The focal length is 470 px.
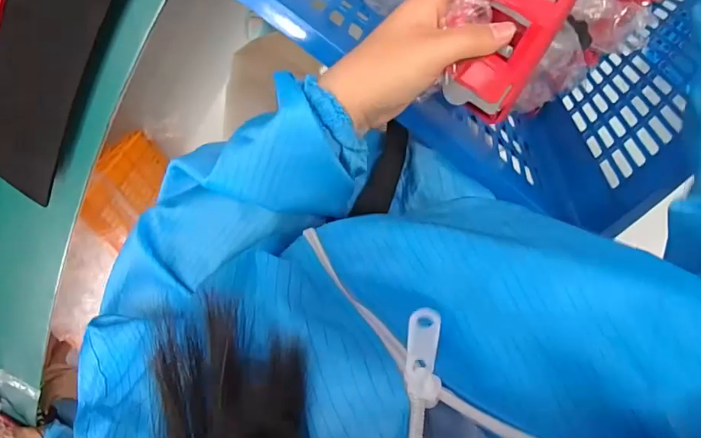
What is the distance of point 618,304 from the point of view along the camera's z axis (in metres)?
0.165

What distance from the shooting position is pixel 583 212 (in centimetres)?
44.3

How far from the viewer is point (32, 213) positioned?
1.792ft

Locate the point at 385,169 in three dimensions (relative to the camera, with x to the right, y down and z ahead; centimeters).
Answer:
(2.8, -4.0, 37.7)

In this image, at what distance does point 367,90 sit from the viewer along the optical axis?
265 millimetres

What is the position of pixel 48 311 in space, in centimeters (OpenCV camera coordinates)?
(-56.8, 18.6, 74.1)

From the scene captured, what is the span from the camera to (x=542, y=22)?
0.778 ft

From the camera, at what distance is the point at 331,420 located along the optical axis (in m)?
0.149

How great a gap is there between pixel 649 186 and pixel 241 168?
0.353 m

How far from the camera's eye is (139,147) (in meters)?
1.281

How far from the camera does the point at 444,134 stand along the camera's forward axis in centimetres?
40.2

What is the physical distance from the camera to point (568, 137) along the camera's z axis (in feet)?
1.750

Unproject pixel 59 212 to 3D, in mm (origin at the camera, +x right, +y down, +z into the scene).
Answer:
(-397, 1, 553)
